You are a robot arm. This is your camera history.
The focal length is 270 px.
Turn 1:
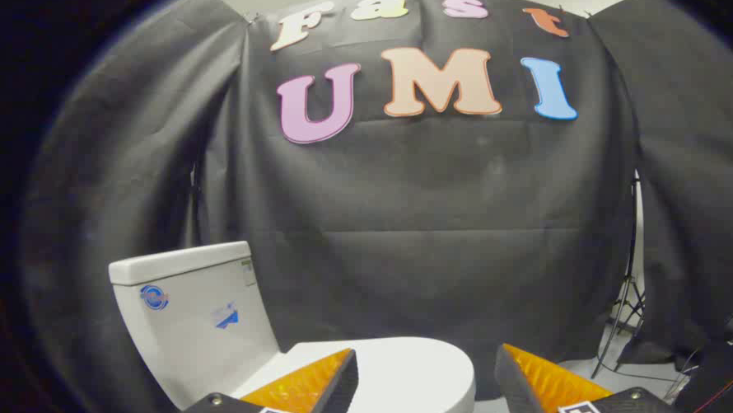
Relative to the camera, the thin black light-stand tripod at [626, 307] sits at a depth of 627 millimeters.
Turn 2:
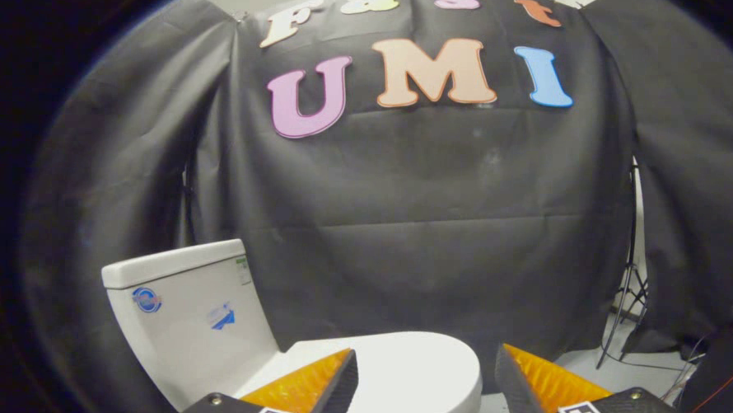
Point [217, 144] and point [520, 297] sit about 1157 millimeters from each other.
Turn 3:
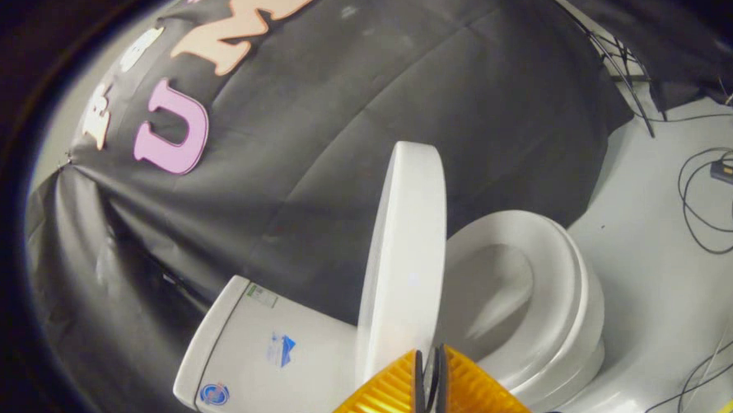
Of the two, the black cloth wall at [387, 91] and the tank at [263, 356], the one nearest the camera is the tank.
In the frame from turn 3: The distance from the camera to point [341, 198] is 700 millimeters.
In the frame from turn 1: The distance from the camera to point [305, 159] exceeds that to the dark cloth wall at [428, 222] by 134 millimeters.
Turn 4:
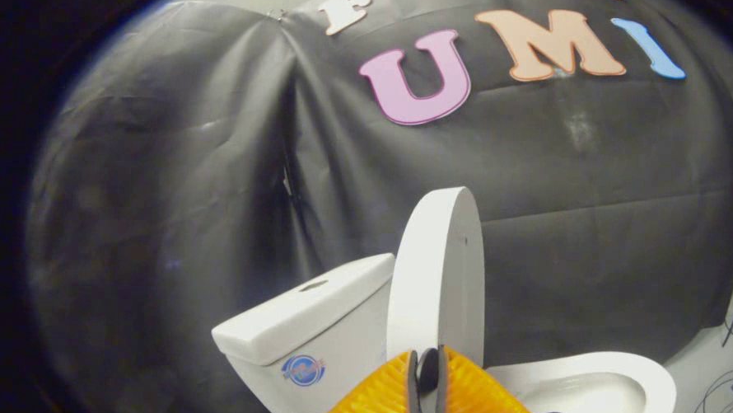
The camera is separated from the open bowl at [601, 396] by 205 millimeters.
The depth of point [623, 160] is 421 millimeters.
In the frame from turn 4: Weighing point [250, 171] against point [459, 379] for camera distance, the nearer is point [459, 379].
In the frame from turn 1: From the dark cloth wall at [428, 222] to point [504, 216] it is 219 millimeters.
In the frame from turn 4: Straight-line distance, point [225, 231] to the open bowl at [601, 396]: 871 millimeters.
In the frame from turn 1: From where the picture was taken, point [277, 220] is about 884 millimeters away.
